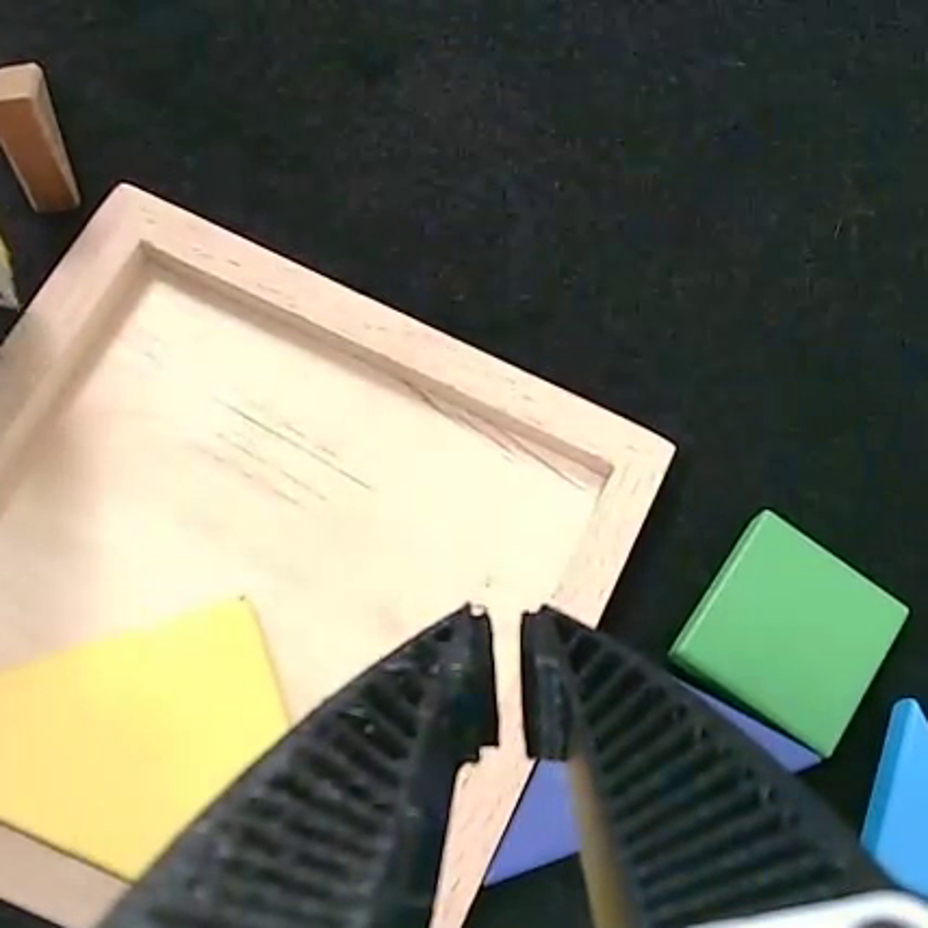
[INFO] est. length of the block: 2.9 cm
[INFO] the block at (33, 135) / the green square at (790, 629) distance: 16.6 cm
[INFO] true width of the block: 1.1 cm
